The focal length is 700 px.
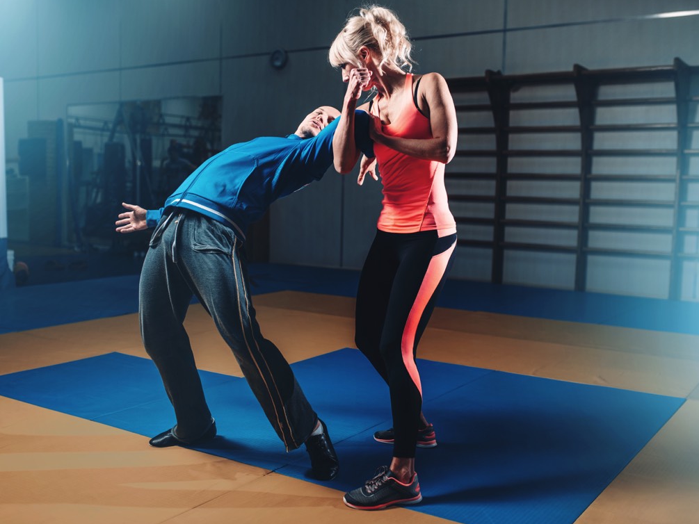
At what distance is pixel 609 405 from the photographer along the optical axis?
10.2 feet

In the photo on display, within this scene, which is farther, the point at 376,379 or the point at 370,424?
the point at 376,379

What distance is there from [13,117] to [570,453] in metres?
10.5

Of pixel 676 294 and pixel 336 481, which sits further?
pixel 676 294

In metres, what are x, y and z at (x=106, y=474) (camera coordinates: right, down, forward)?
(-0.79, 0.69, 2.23)

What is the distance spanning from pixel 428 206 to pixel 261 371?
0.73 m

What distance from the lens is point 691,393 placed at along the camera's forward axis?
3.32 meters

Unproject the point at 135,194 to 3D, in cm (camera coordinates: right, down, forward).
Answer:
(-277, -88, 895)

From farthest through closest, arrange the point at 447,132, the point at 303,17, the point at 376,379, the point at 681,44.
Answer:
the point at 303,17, the point at 681,44, the point at 376,379, the point at 447,132

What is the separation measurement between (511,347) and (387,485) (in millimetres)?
2374

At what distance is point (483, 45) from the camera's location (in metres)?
7.05

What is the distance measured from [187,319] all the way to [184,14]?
17.7 feet

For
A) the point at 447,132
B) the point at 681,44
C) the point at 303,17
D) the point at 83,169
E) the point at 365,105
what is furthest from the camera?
the point at 83,169

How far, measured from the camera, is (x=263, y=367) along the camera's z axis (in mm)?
2185

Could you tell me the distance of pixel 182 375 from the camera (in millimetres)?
2443

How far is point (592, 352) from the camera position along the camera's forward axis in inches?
163

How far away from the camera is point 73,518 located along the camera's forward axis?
75.4 inches

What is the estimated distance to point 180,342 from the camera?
7.94 feet

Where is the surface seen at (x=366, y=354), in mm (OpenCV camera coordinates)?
(59, 313, 2369)

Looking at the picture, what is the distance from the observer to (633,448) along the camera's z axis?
2.59m

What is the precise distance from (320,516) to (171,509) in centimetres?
43

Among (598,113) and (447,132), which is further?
(598,113)

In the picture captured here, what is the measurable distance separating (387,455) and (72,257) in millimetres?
6835
